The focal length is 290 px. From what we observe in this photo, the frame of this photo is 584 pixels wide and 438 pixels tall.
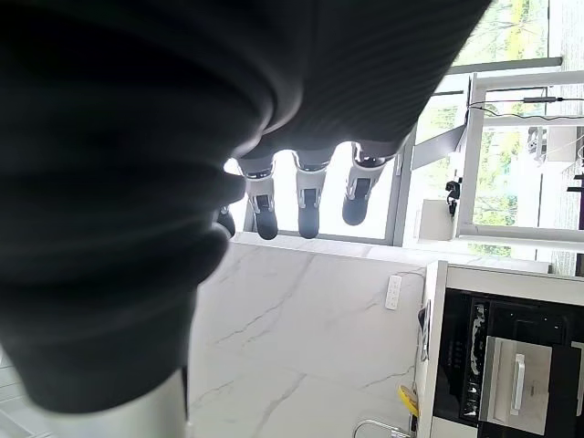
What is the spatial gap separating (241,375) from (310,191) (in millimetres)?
1383

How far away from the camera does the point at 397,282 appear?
1.15 m

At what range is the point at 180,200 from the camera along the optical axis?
0.06m

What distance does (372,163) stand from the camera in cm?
12.6

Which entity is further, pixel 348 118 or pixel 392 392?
pixel 392 392

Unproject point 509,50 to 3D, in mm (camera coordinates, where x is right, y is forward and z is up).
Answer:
(885, 1098, 700)

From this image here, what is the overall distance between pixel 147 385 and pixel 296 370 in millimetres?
1326

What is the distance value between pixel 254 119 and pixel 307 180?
0.287 feet

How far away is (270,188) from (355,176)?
43 millimetres

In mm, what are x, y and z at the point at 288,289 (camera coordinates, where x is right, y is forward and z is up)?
(47, 1311, -257)

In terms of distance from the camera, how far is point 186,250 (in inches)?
2.42

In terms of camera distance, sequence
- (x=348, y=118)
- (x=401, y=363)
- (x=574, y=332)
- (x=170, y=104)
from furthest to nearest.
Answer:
(x=401, y=363)
(x=574, y=332)
(x=348, y=118)
(x=170, y=104)

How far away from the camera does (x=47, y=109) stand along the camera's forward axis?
43mm

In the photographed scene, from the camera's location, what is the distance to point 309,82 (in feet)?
0.23

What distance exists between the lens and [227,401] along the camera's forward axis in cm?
135.6

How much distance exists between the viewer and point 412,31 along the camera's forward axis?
61 mm

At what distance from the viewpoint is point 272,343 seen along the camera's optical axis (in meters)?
1.31

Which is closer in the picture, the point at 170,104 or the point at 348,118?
the point at 170,104

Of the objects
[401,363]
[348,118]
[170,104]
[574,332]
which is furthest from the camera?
[401,363]

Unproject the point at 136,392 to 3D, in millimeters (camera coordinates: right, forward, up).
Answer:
(-30, 60, -33)

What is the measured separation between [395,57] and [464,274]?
3.362ft

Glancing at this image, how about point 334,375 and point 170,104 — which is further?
point 334,375

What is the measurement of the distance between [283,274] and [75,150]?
130.2cm
